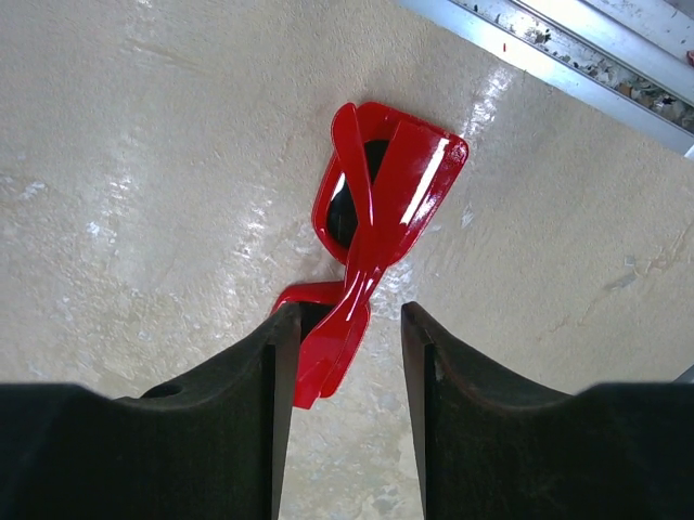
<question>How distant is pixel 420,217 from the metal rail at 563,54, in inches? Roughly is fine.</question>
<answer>3in</answer>
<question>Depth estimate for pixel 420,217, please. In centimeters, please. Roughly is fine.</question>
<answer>15cm</answer>
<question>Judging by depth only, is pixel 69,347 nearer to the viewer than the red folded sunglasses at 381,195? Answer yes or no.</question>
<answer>no</answer>
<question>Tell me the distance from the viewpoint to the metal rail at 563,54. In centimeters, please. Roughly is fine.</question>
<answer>16cm</answer>
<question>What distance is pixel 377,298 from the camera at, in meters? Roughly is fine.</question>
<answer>0.20m</answer>
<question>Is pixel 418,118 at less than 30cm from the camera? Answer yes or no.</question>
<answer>yes</answer>
